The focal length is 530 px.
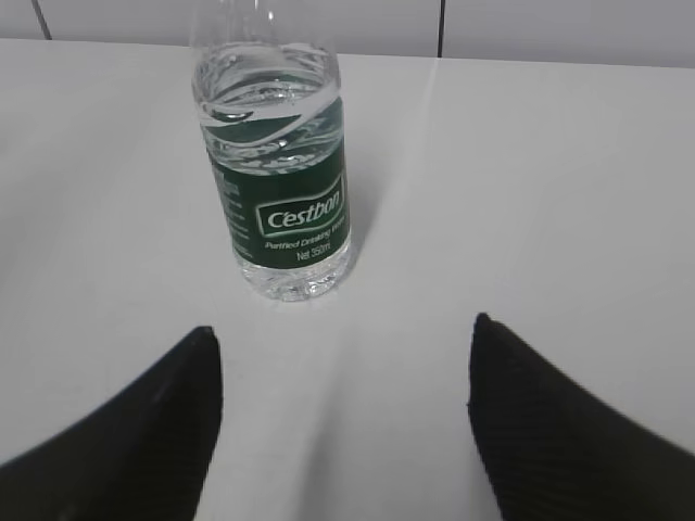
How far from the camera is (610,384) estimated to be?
0.224 m

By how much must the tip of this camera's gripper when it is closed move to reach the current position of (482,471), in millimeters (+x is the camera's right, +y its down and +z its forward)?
(51, 61, 79)

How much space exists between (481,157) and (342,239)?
14.5 cm

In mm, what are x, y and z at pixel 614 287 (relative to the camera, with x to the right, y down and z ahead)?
(130, 23, 264)

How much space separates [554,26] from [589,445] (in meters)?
0.461

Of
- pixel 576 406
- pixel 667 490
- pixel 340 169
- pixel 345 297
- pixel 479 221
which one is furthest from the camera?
pixel 479 221

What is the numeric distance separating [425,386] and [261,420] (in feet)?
0.231

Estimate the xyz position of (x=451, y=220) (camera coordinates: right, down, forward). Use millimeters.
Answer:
(59, -12, 309)

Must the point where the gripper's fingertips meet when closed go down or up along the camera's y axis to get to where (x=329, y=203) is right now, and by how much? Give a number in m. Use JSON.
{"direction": "up", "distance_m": 0.042}

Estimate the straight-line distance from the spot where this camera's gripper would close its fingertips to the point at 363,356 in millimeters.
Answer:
124

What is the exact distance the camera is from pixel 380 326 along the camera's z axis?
254mm

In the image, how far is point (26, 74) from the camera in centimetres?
49.9

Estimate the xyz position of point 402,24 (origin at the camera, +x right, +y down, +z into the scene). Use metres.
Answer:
(0.047, -0.195, 0.482)

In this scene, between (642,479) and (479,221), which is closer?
(642,479)

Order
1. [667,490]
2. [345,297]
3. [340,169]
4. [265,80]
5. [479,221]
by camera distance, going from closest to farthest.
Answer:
[667,490] → [265,80] → [340,169] → [345,297] → [479,221]

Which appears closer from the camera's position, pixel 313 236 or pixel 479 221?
pixel 313 236

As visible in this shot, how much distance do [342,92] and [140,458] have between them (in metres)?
0.390

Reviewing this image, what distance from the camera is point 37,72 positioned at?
1.647 feet

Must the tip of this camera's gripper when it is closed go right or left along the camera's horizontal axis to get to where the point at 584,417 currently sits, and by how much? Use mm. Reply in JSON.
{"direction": "right", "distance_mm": 36}

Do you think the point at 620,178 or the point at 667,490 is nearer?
the point at 667,490

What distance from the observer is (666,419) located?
21.1cm

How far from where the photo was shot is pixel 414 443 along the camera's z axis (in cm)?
21.0

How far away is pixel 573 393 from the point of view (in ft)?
0.287

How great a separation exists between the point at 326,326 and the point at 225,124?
0.106 m

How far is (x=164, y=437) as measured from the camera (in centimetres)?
8.6

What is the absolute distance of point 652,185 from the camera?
1.056 feet

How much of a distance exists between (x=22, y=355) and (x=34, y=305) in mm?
33
